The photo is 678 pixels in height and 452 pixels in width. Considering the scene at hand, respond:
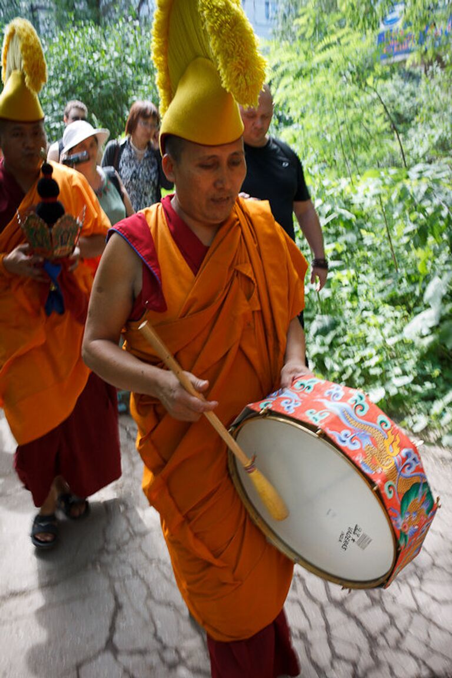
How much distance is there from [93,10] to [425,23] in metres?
12.0

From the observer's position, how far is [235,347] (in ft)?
5.80

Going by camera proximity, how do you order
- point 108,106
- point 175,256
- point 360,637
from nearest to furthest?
point 175,256 → point 360,637 → point 108,106

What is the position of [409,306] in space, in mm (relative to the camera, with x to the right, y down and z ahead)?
(1420, -249, 4496)

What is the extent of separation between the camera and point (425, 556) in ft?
8.84

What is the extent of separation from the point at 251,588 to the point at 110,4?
15950 millimetres

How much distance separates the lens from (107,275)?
5.67 ft

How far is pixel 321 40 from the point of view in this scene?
261 inches

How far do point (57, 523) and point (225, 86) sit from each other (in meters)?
2.39

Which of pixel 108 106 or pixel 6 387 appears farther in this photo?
pixel 108 106

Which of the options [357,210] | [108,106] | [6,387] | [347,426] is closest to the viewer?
[347,426]

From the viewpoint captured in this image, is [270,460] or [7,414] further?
[7,414]

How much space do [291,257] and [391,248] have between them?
9.62 feet

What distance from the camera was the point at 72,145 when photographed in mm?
3699

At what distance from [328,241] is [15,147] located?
317 cm

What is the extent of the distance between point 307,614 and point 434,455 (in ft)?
4.62

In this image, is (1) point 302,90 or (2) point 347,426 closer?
(2) point 347,426

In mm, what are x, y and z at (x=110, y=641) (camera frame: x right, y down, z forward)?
(-460, 1208, 2320)

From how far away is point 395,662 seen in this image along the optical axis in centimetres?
215

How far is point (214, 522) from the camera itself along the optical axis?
1.79 m

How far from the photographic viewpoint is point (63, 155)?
3.83 m

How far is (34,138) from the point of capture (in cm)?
263

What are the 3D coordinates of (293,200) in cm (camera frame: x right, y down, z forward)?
(41, -82, 346)
